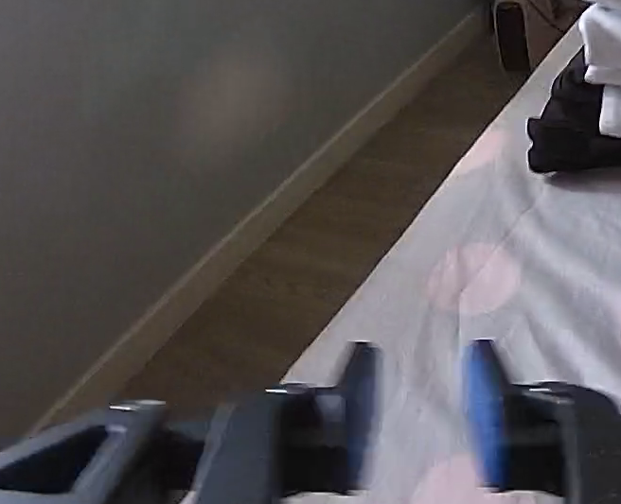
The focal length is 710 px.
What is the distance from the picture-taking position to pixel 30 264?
3.715ft

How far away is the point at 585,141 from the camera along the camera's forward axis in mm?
519

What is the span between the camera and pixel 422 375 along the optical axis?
1.438 feet

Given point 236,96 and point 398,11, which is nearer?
point 236,96

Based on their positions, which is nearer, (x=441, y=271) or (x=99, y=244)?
(x=441, y=271)

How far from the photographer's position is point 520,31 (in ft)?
5.94

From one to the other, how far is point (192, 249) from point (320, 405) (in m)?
1.32

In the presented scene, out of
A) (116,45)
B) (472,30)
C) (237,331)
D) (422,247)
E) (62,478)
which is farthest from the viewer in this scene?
(472,30)

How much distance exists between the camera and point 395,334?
47.8cm

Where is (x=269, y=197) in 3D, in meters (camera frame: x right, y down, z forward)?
(-0.091, -0.119, 1.542)

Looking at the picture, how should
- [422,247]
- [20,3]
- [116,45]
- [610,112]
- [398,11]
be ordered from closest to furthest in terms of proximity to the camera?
[610,112] → [422,247] → [20,3] → [116,45] → [398,11]

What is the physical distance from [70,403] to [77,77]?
1.895 ft

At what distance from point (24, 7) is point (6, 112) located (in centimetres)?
16.8

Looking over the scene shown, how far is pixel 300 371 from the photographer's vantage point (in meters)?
0.49

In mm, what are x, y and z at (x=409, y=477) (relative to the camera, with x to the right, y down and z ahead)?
(52, 127, 380)

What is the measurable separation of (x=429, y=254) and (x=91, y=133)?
2.681 ft

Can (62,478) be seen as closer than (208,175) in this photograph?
Yes

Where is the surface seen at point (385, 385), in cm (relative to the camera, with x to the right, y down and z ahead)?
(4.6, 8.5, 44.4)

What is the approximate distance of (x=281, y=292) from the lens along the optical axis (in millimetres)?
1395

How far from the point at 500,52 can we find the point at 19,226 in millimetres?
1369

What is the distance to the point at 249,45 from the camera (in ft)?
4.62

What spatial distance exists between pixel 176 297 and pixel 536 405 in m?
1.32

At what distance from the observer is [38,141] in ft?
3.60
